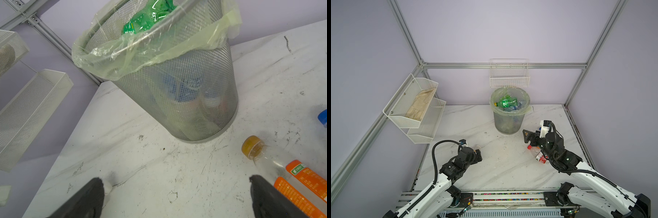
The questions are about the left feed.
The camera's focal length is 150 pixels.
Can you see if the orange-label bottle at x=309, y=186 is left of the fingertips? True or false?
False

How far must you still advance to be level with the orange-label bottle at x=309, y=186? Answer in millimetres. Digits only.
67

